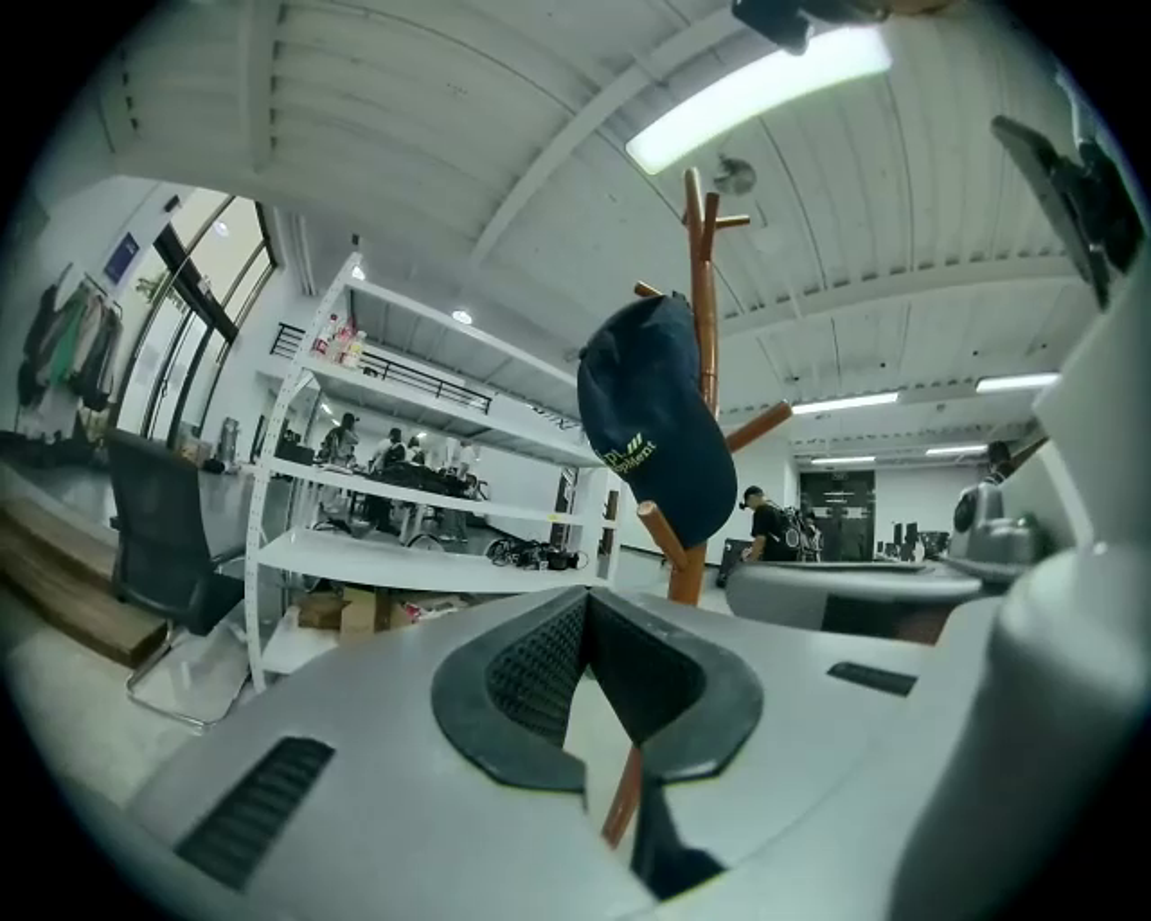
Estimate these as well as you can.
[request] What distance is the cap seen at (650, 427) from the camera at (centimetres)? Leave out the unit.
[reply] 22.6
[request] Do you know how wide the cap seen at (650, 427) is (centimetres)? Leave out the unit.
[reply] 10.9
